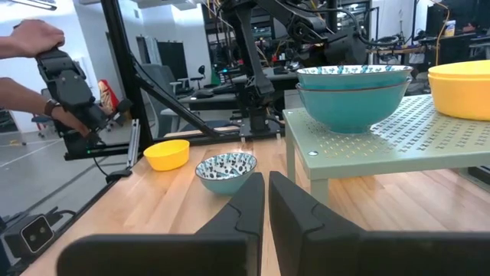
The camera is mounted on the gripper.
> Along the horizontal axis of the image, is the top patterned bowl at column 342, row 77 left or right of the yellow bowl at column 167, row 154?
right
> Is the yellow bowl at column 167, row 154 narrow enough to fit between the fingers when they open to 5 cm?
No
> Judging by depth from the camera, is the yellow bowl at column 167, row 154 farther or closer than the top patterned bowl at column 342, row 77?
farther
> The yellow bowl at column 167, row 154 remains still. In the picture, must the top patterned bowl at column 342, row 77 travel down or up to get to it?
down
